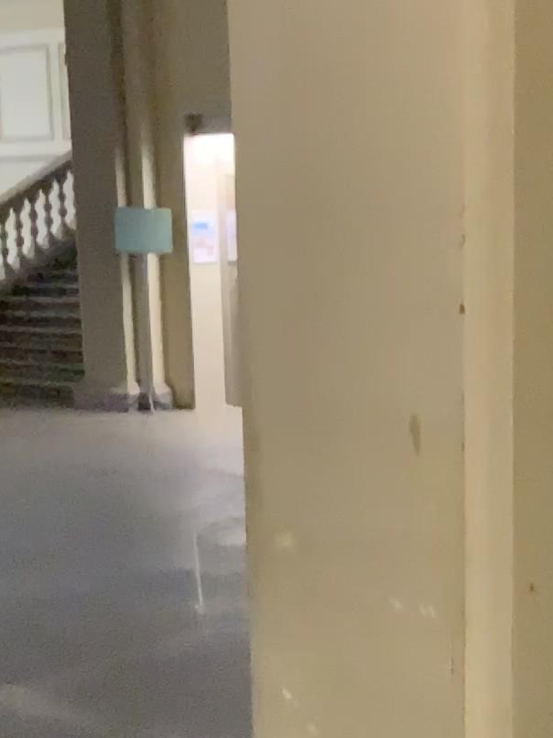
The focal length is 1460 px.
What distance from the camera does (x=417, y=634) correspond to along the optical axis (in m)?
2.86

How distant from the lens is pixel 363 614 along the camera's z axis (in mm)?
2961

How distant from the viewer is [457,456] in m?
2.80

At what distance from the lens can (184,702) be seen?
4.80 metres

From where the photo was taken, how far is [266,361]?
3068mm

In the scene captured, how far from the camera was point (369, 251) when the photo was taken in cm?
288

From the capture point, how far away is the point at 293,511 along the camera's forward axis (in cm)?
306
